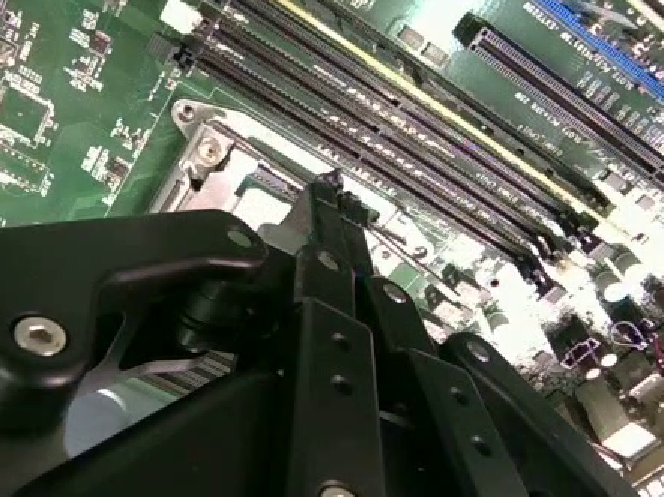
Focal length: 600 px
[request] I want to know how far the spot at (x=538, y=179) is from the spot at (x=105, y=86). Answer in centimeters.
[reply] 14.2 centimeters.
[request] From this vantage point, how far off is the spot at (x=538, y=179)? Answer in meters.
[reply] 0.200 meters.
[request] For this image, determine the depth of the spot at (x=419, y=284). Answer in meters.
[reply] 0.224 meters.
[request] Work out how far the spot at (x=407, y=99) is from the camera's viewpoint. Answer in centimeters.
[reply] 18.5 centimeters.
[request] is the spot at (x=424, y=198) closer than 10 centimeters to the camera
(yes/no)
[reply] No.
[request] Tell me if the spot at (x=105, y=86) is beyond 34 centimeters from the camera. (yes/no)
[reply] No.
